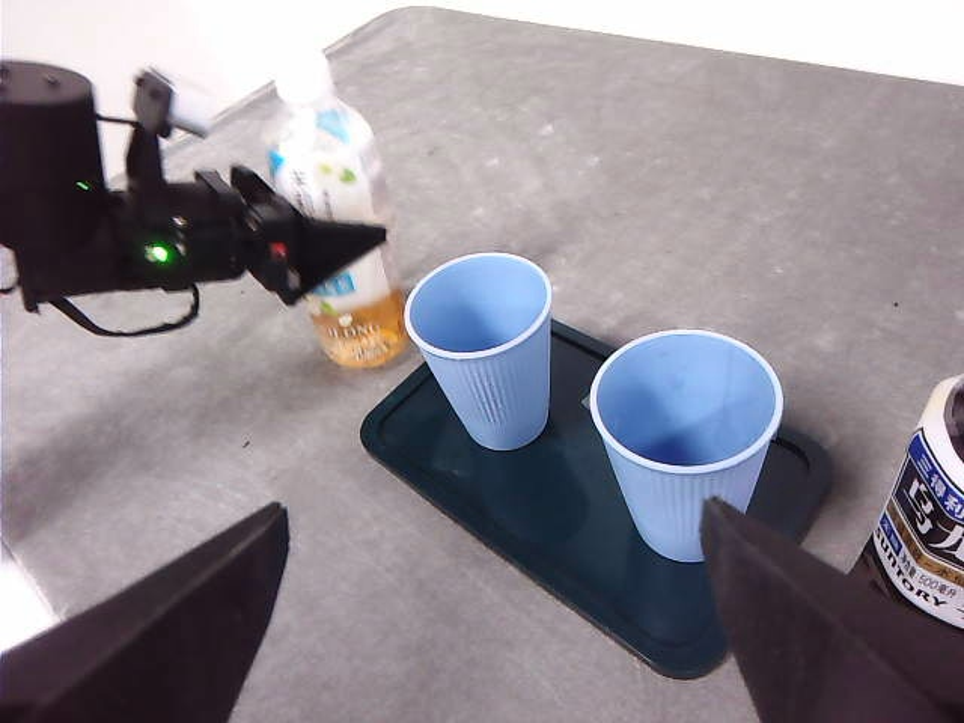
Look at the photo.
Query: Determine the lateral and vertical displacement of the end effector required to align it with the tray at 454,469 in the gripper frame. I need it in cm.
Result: To center the tray at 454,469 on the tool axis, the gripper moves 2.6 cm to the left and 15.3 cm down.
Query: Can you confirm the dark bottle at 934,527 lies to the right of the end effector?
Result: Yes.
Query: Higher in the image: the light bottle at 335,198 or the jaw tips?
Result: In the image, the light bottle at 335,198 appears higher than the jaw tips.
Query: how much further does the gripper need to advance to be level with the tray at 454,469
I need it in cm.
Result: Around 27.9 cm to go.
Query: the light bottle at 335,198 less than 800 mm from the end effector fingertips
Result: Yes.
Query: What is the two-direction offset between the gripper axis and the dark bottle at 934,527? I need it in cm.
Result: Move the gripper 13.6 cm to the right and 5.4 cm down.
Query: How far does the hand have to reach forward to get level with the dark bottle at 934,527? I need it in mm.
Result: It's 75 mm.
